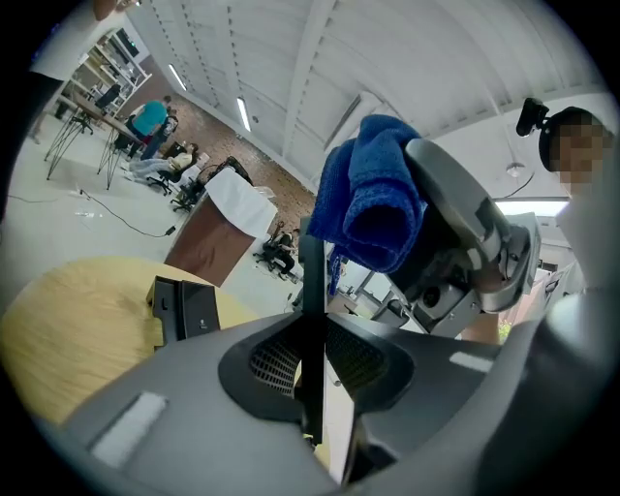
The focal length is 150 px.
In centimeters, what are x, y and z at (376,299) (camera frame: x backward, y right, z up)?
(-302.7, 144.6, -127.1)

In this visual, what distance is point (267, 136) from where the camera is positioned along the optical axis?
11.542 feet

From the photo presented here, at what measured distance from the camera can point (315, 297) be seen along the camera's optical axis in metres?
0.086

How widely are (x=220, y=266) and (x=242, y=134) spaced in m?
4.646

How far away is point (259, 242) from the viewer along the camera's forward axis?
347.1cm

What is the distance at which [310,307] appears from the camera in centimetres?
8.5

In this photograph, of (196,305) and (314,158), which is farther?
(314,158)

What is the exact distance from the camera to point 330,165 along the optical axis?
0.356 feet

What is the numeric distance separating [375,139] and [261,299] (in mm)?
2763

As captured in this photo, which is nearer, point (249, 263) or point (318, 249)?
point (318, 249)

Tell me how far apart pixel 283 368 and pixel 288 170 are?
4.720m

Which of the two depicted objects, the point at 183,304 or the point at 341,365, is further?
the point at 183,304

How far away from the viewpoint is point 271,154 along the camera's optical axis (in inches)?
154.57

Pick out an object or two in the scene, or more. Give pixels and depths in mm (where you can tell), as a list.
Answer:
- thin black telephone [195, 311]: 199 mm
- cloth [373, 203]

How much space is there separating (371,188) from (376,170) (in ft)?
0.040

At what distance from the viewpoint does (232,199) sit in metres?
0.709

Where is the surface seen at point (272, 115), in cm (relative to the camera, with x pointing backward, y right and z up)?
(-265.1, -90.6, 293.5)

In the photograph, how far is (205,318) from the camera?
211 millimetres
